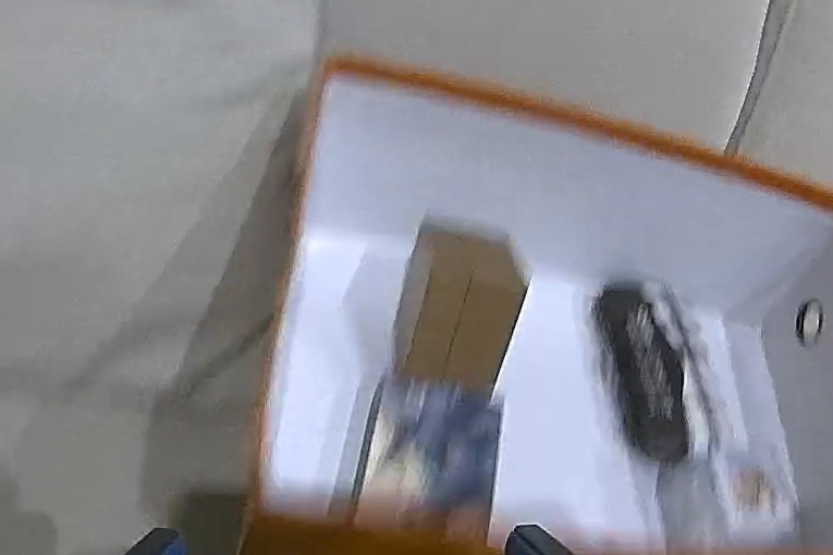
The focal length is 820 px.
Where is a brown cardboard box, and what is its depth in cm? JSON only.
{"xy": [465, 284], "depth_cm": 32.0}
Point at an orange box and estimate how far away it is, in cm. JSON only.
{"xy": [774, 264], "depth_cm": 39.2}
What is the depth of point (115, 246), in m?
0.310
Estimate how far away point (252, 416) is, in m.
0.347
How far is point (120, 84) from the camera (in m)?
0.300
